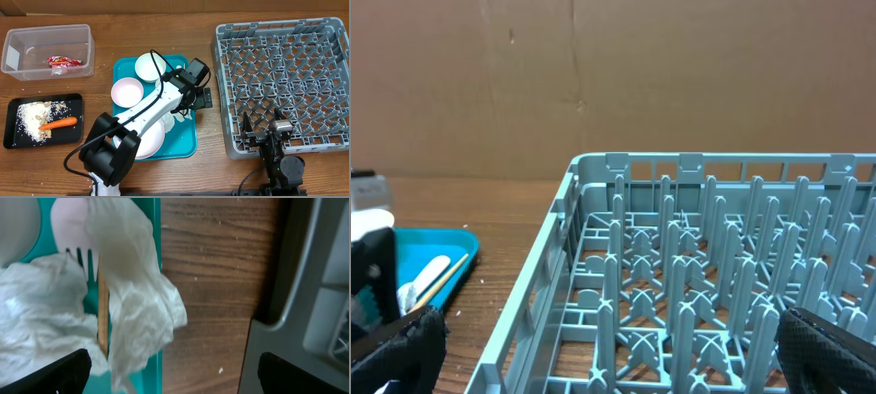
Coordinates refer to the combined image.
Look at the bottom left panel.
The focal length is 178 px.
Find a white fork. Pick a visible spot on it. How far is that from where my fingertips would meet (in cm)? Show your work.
Where the fingertips would meet: pixel (173, 359), depth ≈ 9.5 cm
White fork: pixel (70, 225), depth ≈ 10.4 cm
Forward = object depth - fingertip depth = 10.4 - 9.5 = 0.9 cm
Right of the fingertips ≈ -6.1 cm
Down from the fingertips ≈ -7.6 cm
Total distance = √(forward² + right² + down²) = √(0.9² + (-6.1)² + (-7.6)²) = 9.8 cm
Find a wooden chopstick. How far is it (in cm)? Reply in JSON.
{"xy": [102, 313], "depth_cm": 13.1}
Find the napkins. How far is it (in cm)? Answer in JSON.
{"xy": [137, 290], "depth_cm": 10.8}
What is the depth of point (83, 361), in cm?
8.9
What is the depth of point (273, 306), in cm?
17.0
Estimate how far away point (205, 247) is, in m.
0.14
